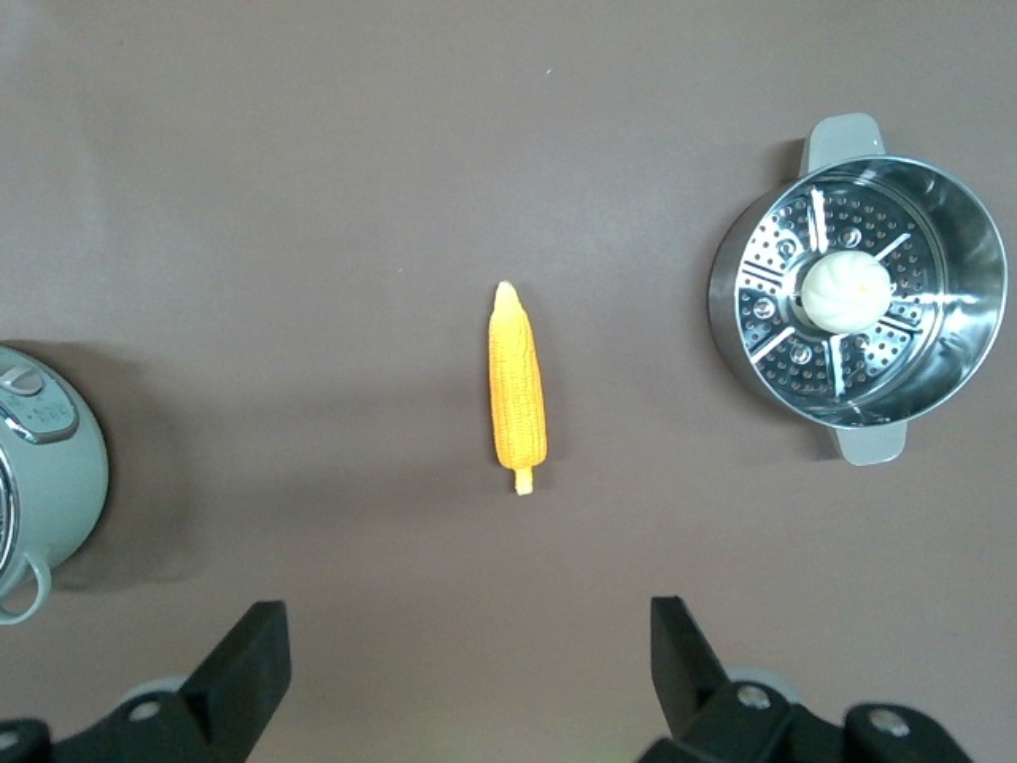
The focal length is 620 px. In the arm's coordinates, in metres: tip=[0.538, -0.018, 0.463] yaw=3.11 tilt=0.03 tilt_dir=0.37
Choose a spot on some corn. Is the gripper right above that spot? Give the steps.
Corn: pixel (517, 396)
Spot straight below the gripper: (510, 390)
Error right in the picture ≈ 0.006 m
Error up in the picture ≈ -0.006 m
Picture right, in the arm's axes = (cos(yaw), sin(yaw)) = (cos(3.11), sin(3.11)) = (-1.000, 0.032)
Picture up, in the arm's axes = (-sin(yaw), cos(yaw)) = (-0.032, -1.000)
Move = error right · picture right + error up · picture up = 0.006 · (-1.000, 0.032) + (-0.006) · (-0.032, -1.000) = (-0.006, 0.006) m
Target = tip + move = (0.538, -0.018) + (-0.006, 0.006) = (0.532, -0.012) m
Length of the move = √((-0.006)² + 0.006²) = 0.008 m
Lined up (within 0.02 m)? 0.008 < 0.02, so yes
